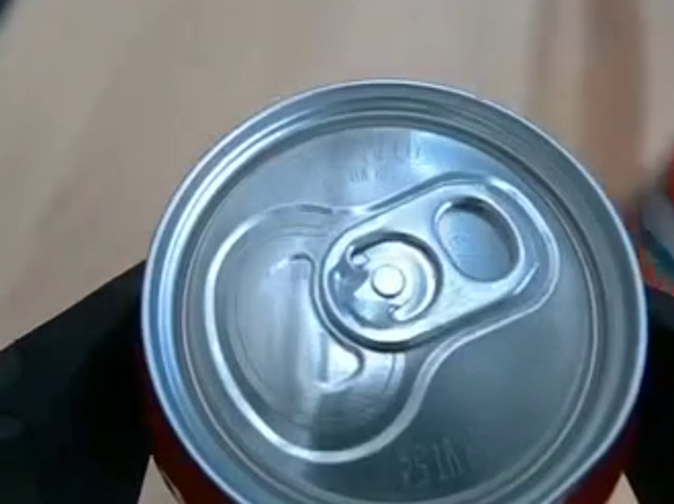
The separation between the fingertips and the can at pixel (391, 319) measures 0.039 metres.
